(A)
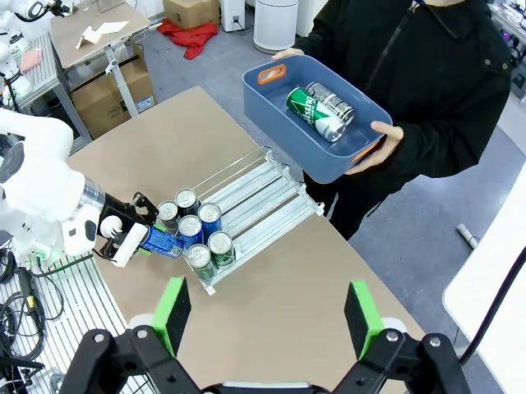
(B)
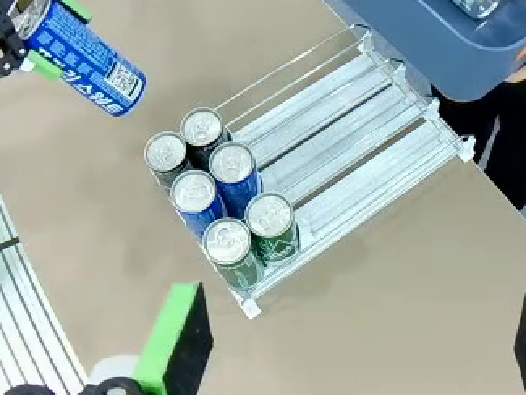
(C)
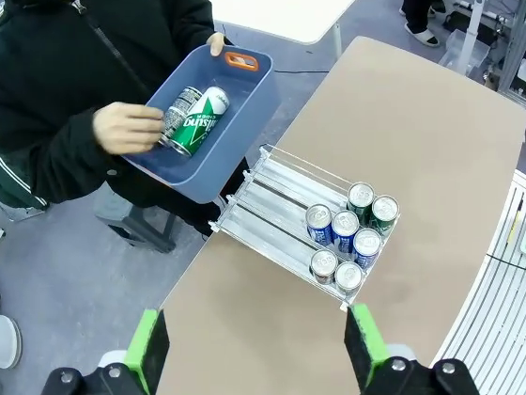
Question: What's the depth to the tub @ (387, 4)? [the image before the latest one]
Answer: 524 mm

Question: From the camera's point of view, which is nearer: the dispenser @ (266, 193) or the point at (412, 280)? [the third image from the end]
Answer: the dispenser @ (266, 193)

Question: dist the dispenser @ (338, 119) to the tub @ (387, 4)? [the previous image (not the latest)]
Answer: 302 mm

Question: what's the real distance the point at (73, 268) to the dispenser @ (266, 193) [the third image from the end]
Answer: 691 mm

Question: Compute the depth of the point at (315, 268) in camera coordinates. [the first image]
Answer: 737 mm

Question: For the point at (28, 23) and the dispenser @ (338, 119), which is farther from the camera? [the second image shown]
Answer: the dispenser @ (338, 119)

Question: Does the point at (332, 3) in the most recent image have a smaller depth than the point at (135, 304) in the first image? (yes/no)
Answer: no

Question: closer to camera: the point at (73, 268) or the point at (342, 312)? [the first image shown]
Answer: the point at (342, 312)

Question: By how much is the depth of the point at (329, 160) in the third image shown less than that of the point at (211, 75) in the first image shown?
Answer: 1510 mm

